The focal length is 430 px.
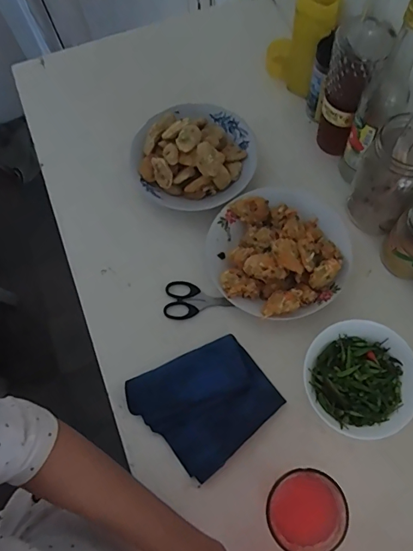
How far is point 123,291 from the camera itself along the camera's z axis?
63.4cm

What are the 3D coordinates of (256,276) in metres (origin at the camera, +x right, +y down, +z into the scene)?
(0.069, 0.002, 0.578)

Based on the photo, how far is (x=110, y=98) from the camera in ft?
3.46

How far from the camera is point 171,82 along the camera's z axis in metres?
1.11

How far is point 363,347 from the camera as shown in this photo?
55.0cm

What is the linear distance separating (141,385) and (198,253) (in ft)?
0.66

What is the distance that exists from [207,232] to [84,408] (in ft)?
2.73

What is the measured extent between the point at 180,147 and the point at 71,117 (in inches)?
20.44

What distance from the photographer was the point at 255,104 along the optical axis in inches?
39.51

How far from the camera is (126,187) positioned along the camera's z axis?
2.223 ft

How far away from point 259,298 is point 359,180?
0.725 feet

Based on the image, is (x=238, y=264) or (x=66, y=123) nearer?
(x=238, y=264)

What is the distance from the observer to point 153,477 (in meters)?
0.53

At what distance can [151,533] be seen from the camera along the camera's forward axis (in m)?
0.36

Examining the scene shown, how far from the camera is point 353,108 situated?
600mm

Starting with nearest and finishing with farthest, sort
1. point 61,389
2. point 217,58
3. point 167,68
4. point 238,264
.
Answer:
point 238,264, point 217,58, point 167,68, point 61,389

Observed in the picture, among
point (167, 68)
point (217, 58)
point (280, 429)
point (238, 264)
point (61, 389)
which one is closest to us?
point (280, 429)

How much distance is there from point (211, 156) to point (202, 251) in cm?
13.7

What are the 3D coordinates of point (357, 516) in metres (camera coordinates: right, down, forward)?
(0.188, 0.302, 0.511)

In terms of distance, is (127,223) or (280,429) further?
(127,223)

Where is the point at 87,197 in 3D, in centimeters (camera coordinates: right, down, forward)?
(-18.3, -12.0, 68.6)

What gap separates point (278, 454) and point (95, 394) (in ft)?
2.75

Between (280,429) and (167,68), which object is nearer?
(280,429)
